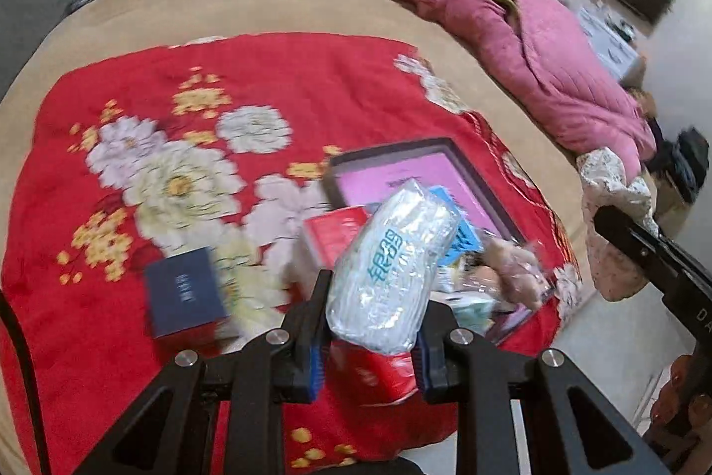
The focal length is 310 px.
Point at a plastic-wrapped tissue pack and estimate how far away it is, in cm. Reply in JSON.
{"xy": [378, 299], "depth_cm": 8.2}
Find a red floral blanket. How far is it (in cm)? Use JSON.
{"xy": [163, 151], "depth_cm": 35.8}
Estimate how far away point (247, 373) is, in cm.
6.3
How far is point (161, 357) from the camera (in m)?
0.23
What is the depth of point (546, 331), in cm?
36.5
